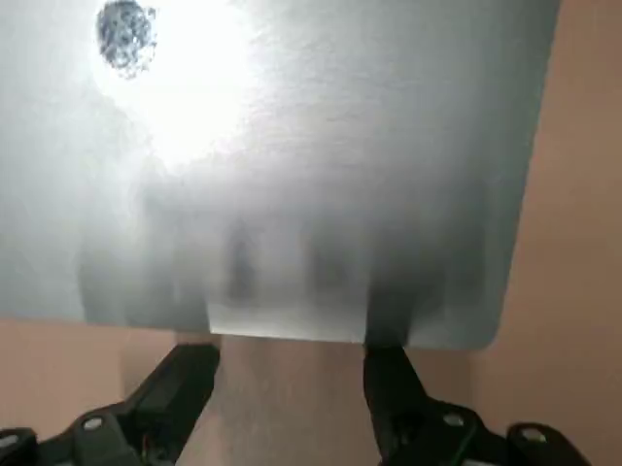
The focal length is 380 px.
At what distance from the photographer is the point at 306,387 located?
157 mm

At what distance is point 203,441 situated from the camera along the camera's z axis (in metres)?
0.16

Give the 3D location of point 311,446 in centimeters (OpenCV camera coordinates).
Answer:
(-0.1, 9.1, 16.2)

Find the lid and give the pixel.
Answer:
[293,165]

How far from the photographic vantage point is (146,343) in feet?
0.49

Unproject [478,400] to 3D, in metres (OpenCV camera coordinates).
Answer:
(0.068, 0.068, 0.154)

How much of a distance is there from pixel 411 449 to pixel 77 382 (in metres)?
0.14

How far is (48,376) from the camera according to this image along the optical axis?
0.15 meters

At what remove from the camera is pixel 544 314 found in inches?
5.87

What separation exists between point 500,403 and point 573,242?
2.83 inches

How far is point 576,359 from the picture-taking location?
0.15 metres

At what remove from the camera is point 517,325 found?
0.490 ft

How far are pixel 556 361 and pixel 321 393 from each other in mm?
98

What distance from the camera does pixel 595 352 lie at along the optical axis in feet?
0.51
